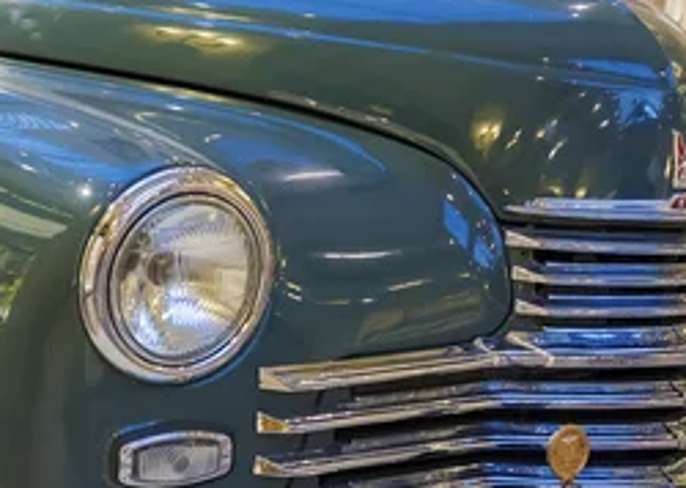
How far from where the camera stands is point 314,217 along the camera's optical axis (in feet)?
5.81

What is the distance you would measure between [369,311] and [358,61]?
40 cm

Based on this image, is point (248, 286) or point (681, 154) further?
point (681, 154)

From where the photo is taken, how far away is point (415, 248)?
1.82 m

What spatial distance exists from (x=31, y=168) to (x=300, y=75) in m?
0.44

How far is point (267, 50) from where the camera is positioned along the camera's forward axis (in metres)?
2.03

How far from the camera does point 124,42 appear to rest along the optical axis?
213 centimetres

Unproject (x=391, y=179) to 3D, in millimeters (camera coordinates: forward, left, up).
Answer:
(1872, -59, 80)

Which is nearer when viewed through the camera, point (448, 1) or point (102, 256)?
point (102, 256)

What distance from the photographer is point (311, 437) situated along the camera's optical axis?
1.76 m

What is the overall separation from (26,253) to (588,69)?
0.79m

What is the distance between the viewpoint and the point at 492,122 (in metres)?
1.94

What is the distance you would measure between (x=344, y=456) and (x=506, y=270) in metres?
0.32

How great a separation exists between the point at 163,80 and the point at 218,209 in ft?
1.59

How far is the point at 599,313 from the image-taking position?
6.21 ft

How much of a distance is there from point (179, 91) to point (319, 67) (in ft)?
0.66

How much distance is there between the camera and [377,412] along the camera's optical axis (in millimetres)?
1766

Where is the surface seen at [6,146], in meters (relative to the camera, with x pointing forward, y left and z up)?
(1.78, 0.40, 0.12)

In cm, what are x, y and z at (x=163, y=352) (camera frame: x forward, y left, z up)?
(164, 20, -12)

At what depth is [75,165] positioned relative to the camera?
5.50ft
